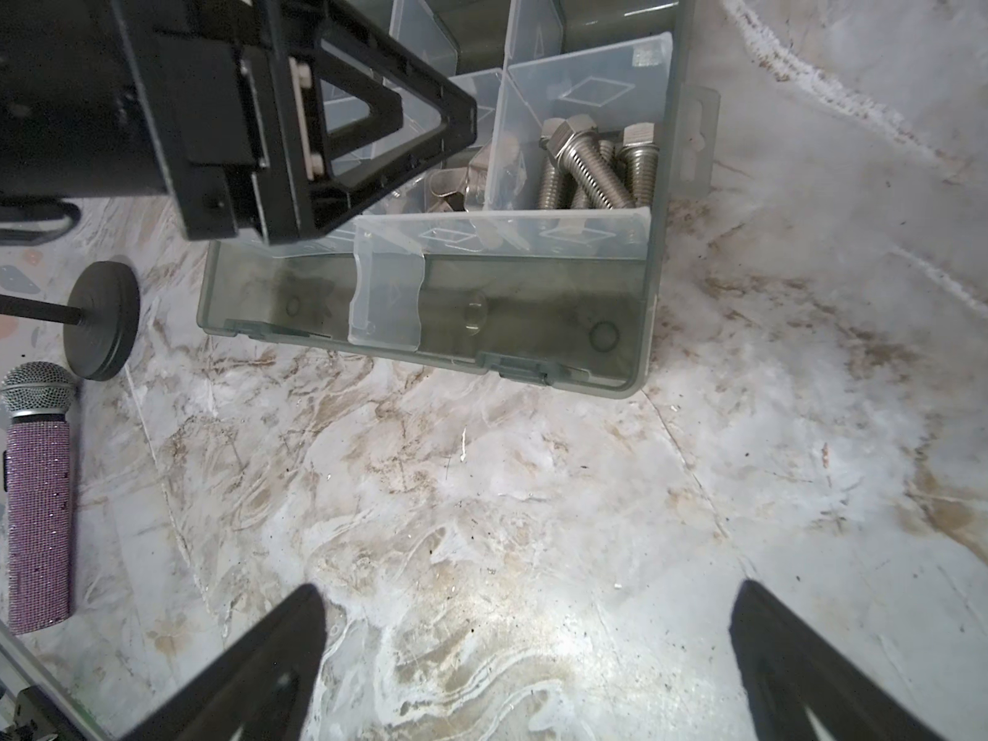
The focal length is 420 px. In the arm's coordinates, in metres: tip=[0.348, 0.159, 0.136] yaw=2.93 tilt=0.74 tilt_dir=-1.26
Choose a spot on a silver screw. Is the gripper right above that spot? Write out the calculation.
Silver screw: pixel (572, 145)
Where the gripper would land: (631, 518)
Offset right in the picture ≈ -0.013 m
Offset up in the picture ≈ 0.161 m
Picture right, in the arm's axes = (cos(yaw), sin(yaw)) = (cos(2.93), sin(2.93)) = (-0.978, 0.210)
Picture up, in the arm's axes = (-sin(yaw), cos(yaw)) = (-0.210, -0.978)
Move = offset right × picture right + offset up × picture up = -0.013 × (-0.978, 0.210) + 0.161 × (-0.210, -0.978) = (-0.021, -0.160) m
Target = tip + move = (0.348, 0.159) + (-0.021, -0.160) = (0.327, -0.001) m
Distance to move = √((-0.021)² + (-0.160)²) = 0.161 m
Lined up (within 0.02 m)? 0.161 ≥ 0.02, so no
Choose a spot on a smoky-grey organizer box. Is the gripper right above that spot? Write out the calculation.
Smoky-grey organizer box: pixel (507, 289)
Where the gripper would land: (631, 518)
Offset right in the picture ≈ -0.066 m
Offset up in the picture ≈ 0.115 m
Picture right, in the arm's axes = (cos(yaw), sin(yaw)) = (cos(2.93), sin(2.93)) = (-0.978, 0.210)
Picture up, in the arm's axes = (-sin(yaw), cos(yaw)) = (-0.210, -0.978)
Move = offset right × picture right + offset up × picture up = -0.066 × (-0.978, 0.210) + 0.115 × (-0.210, -0.978) = (0.040, -0.126) m
Target = tip + move = (0.348, 0.159) + (0.040, -0.126) = (0.388, 0.033) m
Distance to move = √(0.040² + (-0.126)²) = 0.132 m
Lined up (within 0.02 m)? 0.132 ≥ 0.02, so no
